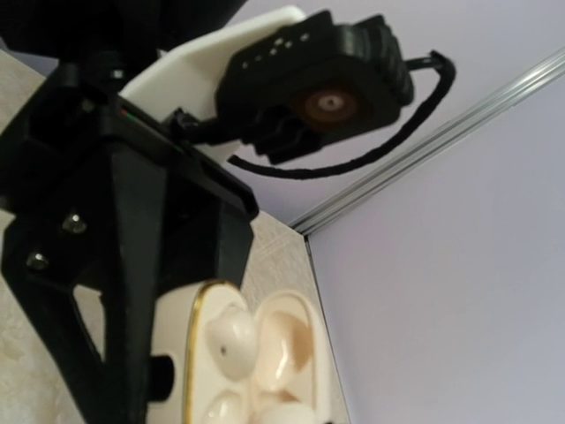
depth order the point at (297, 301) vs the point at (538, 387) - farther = The point at (538, 387)
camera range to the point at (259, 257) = 77.6cm
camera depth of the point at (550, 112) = 74.3cm
